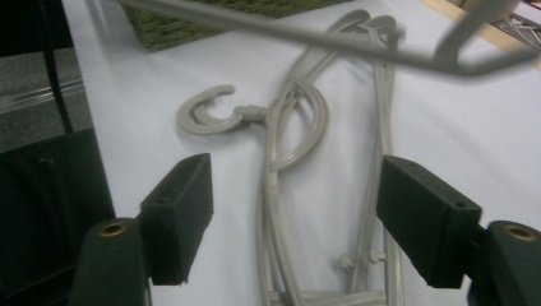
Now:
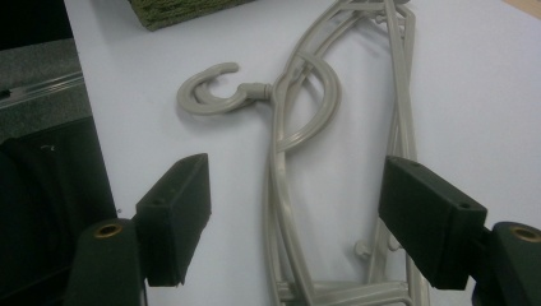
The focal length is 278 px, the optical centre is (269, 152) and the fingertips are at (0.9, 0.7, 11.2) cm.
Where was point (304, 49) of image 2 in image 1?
[295, 74]
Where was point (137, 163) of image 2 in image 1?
[137, 178]
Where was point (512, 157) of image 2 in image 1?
[481, 178]
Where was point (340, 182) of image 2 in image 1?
[327, 200]
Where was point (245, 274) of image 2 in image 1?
[240, 285]
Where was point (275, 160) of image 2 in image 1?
[268, 179]
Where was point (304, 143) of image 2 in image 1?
[295, 163]
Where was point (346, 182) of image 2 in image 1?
[333, 200]
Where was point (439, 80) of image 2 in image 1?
[417, 106]
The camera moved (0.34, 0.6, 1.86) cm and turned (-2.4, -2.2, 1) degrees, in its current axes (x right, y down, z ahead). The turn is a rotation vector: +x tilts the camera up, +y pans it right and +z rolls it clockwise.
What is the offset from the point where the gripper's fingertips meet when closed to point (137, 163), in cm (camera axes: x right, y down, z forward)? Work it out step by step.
In image 1: (137, 178)
Lens distortion: small
With the camera's turn undone = (137, 178) rotated by (2.4, 2.2, -1) degrees = (151, 168)
Disparity in x = 151 - 137 = 14 px
Pixels from centre = 151 - 269 = -118 px
Depth = (focal length × move right - pixels from centre × move ahead) / disparity = (278 × 0.34 - (-118) × 1.86) / 14 = (94.52 - (-219.48)) / 14 = 314 / 14 = 22.4 cm
Right of the camera ≈ -10.8 cm
Down from the camera ≈ 0.9 cm
From the fingertips = (right, down, depth) - fingertips = (-10.8, 0.9, 22.4) - (0.9, 0.7, 11.2) = (-11.7, 0.2, 11.2) cm
Between the fingers? no
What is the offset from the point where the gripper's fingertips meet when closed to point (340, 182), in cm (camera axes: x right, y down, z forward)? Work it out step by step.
In image 1: (327, 200)
Lens distortion: small
With the camera's turn undone = (327, 200) rotated by (2.4, 2.2, -1) degrees = (339, 187)
Disparity in y = 187 - 182 = 5 px, too small to triangulate
Estimated depth ≈ 21.2 cm
Right of the camera = (x - centre x) × depth / focal length = (340 - 269) × 21.2 / 278 = 5.4 cm
Down from the camera = (y - centre y) × depth / focal length = (182 - 152) × 21.2 / 278 = 2.3 cm
From the fingertips = (right, down, depth) - fingertips = (5.4, 2.3, 21.2) - (0.9, 0.7, 11.2) = (4.5, 1.6, 10.0) cm
Between the fingers? no
